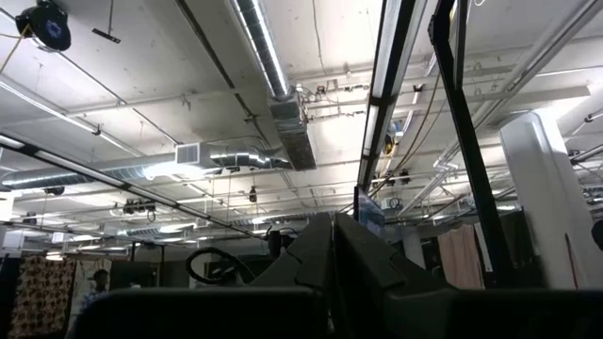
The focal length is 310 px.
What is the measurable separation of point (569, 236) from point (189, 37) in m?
3.87

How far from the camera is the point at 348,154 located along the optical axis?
399.6 cm

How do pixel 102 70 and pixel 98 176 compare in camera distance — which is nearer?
pixel 102 70

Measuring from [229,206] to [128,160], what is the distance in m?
2.03

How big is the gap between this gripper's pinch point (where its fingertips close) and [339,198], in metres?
5.25

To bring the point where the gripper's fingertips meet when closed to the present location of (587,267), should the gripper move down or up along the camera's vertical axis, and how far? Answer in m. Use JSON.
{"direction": "down", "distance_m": 0.872}

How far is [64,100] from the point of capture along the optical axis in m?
2.72

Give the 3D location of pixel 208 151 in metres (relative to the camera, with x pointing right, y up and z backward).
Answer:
(-1.052, 0.237, -3.357)

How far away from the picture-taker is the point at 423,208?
198.99 inches

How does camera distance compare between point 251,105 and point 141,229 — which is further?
point 141,229

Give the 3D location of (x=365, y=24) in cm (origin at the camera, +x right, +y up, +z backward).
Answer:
(44.1, 107.9, -220.4)

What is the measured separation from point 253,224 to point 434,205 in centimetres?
306.8

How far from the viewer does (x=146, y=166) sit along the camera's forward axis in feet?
11.11

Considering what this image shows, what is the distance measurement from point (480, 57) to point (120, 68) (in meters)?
3.06

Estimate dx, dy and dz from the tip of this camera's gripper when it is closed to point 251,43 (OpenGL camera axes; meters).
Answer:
(-0.346, 0.834, -1.813)

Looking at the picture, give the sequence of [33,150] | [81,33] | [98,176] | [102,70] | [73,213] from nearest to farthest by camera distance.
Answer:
[81,33], [102,70], [33,150], [98,176], [73,213]

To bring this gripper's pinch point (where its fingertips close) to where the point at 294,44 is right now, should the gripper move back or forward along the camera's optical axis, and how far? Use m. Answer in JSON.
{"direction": "forward", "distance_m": 2.222}

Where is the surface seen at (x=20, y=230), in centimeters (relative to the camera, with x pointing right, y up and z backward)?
(-454.8, -92.3, -483.7)

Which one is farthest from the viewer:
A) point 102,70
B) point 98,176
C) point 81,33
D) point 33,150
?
point 98,176

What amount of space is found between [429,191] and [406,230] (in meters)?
0.78

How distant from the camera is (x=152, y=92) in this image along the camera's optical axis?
2.74 m

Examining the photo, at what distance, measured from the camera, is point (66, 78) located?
248.4 cm

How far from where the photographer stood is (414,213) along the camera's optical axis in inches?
199.77

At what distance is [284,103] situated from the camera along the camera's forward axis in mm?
2531

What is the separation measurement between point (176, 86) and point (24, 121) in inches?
63.10

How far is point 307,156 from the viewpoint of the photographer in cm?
343.3

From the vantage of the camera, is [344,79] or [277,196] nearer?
[344,79]
